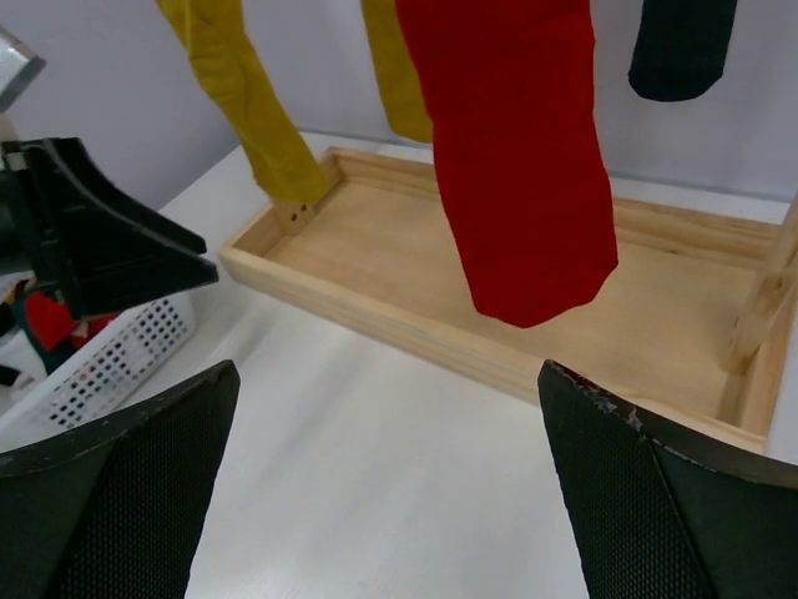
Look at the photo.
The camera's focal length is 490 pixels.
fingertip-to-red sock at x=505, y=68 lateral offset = 1.6 inches to the right
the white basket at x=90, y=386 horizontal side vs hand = left
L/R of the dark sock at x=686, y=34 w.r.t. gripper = right
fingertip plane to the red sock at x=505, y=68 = 3.4 inches
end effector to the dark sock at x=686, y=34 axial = 12.7 inches
